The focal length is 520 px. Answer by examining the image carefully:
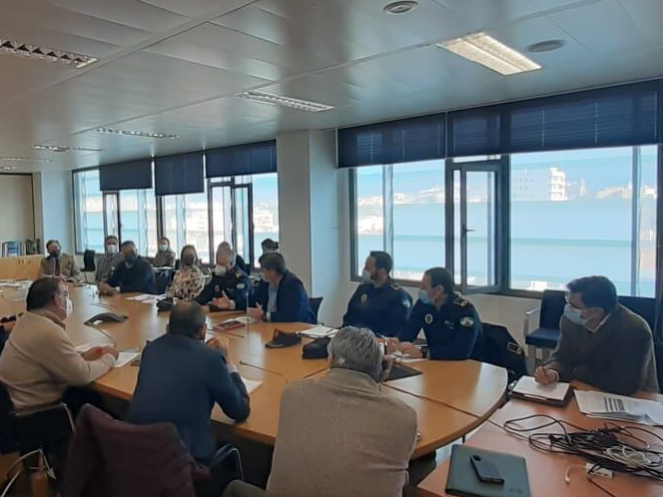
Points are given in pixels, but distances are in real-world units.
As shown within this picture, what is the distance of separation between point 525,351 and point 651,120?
252 cm

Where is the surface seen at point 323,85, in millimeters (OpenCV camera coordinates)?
(-131, -1475, 4747)

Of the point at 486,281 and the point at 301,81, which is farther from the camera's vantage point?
the point at 486,281

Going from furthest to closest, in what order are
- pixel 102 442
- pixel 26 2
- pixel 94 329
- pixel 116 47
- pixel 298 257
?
pixel 298 257 → pixel 94 329 → pixel 116 47 → pixel 26 2 → pixel 102 442

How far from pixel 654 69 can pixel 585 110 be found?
81 centimetres

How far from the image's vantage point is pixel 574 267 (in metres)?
6.33

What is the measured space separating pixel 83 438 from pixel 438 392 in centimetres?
177

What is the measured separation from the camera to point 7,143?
273 inches

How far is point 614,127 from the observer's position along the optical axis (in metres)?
5.79

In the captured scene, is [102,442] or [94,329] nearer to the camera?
[102,442]

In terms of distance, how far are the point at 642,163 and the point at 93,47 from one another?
17.3 ft

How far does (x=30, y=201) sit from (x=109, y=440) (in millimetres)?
12016

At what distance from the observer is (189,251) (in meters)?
6.72

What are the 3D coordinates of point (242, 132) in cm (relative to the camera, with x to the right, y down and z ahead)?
(-134, -167, 728)

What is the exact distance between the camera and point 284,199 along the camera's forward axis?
755 cm

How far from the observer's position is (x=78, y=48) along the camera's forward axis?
124 inches

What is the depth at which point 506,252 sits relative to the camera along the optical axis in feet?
21.7

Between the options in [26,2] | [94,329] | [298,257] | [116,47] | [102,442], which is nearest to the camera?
[102,442]

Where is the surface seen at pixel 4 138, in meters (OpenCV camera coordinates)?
(-4.63, -1.57, 6.50)

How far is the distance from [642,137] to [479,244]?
1873 millimetres

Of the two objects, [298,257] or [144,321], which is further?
[298,257]

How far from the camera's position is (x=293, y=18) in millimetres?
2973

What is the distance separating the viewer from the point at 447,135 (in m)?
6.72
